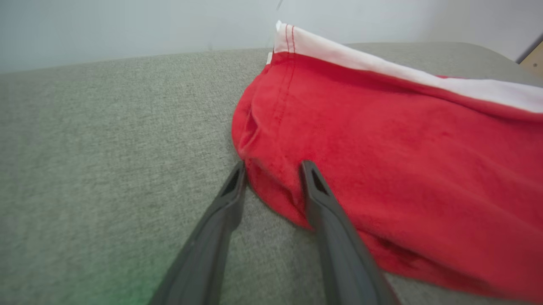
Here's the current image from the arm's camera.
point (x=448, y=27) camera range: 55 cm.
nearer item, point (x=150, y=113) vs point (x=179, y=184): Point (x=179, y=184).
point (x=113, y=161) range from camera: 9 cm.
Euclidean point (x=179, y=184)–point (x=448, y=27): 79 cm.
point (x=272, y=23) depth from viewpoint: 35 cm.
